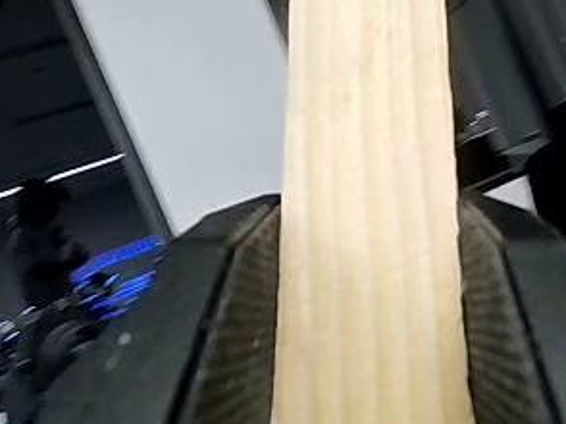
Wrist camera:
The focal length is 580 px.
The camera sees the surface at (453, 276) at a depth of 3.6 inches.
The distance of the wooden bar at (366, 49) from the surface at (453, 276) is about 1.7 inches.
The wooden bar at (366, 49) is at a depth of 4.1 inches.
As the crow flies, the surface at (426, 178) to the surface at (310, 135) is 0.8 inches.
